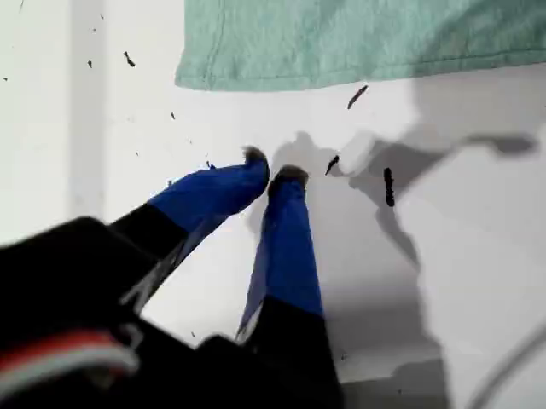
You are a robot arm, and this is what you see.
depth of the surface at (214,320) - 21.8 cm
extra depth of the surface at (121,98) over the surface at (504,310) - 6.4 cm
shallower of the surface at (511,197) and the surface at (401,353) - the surface at (511,197)
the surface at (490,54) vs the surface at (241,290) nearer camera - the surface at (490,54)
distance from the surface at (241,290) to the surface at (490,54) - 14.3 cm
